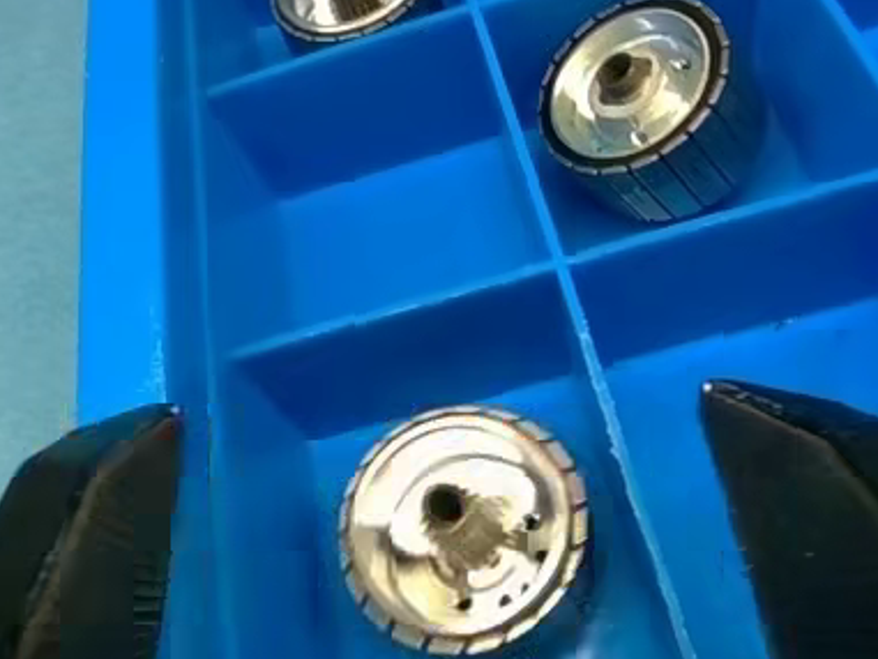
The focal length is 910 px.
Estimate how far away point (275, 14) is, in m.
0.184
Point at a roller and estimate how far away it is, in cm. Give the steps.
Position in the image: (466, 533)
Edge pixels: (339, 531), (588, 531)
Apparent size = 588 - 339 = 249 px
Physical size ≈ 3.5 cm
Depth = focal length × physical size / apparent size = 910 × 3.5 / 249 = 12.8 cm
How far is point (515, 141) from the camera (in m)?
0.153
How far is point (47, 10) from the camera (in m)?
0.258
